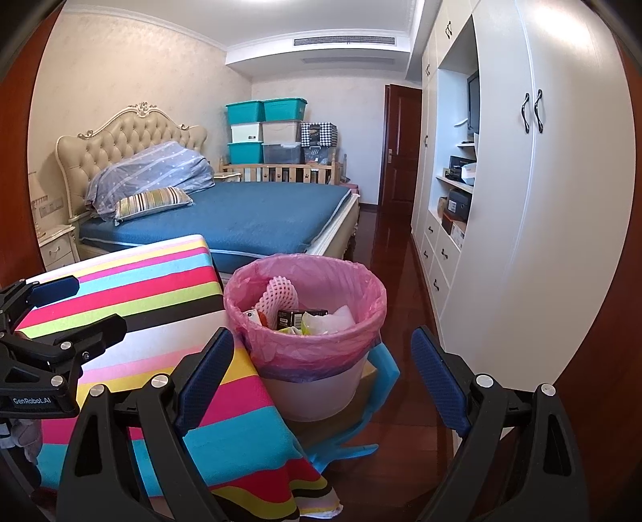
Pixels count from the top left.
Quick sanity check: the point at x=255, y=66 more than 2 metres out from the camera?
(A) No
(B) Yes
(B) Yes
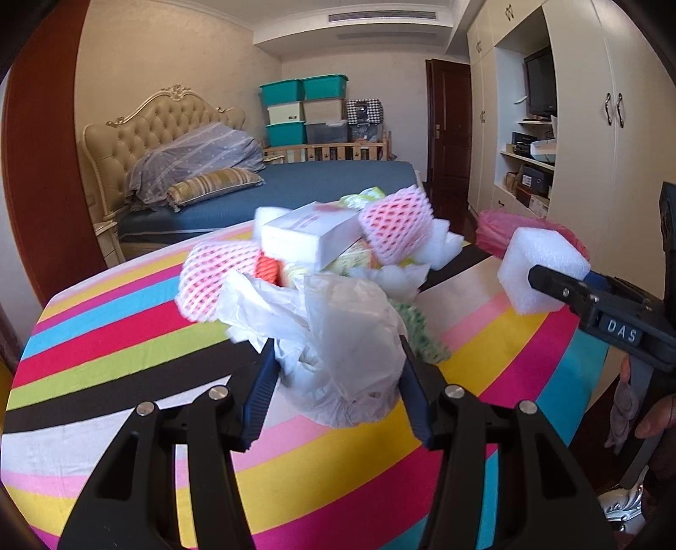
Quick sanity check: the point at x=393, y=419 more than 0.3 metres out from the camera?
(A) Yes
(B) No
(B) No
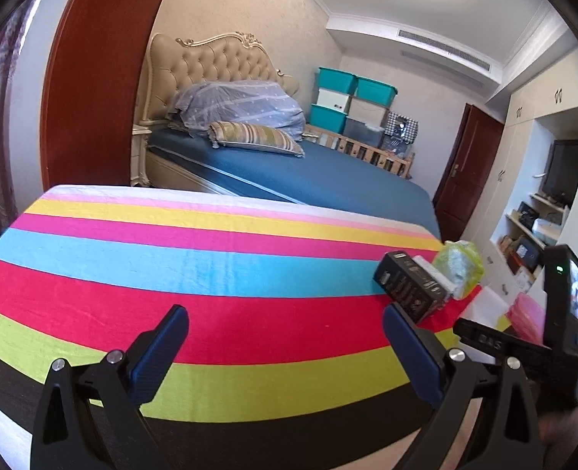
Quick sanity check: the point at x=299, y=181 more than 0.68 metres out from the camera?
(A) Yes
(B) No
(A) Yes
